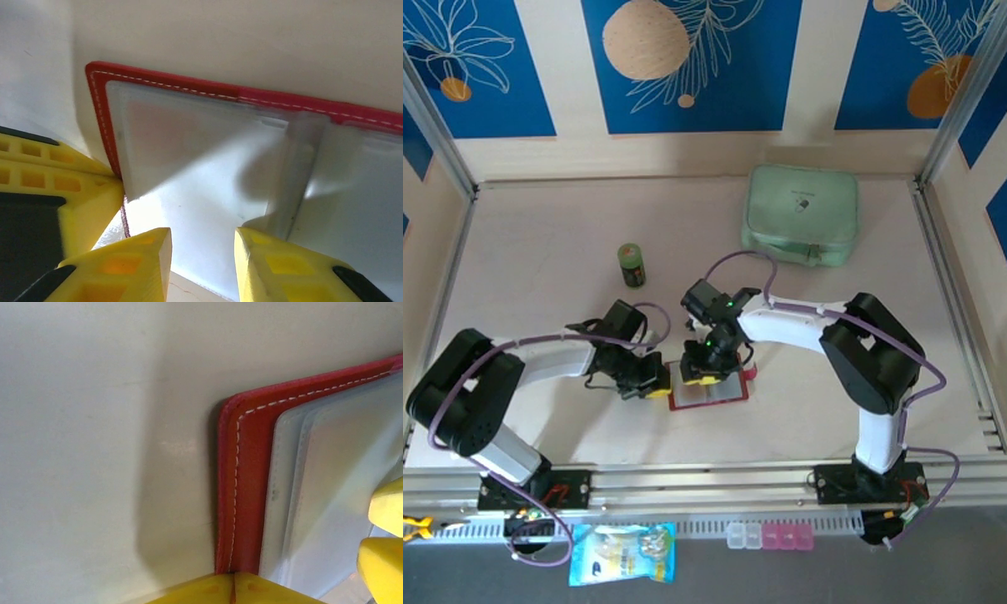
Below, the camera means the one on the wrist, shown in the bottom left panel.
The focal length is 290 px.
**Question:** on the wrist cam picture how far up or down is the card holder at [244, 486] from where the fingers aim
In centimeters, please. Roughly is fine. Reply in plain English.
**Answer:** A correction of 4 cm up.

